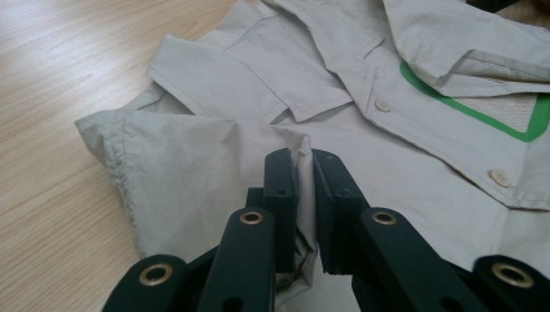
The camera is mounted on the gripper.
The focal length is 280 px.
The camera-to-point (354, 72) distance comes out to twenty centimetres.
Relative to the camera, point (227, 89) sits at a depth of seventeen centimetres.
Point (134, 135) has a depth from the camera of eleven centimetres.
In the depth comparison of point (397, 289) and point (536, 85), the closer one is point (397, 289).
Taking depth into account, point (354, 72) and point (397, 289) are seventeen centimetres apart.
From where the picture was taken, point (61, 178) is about fifteen centimetres away.
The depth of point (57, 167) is fifteen centimetres.
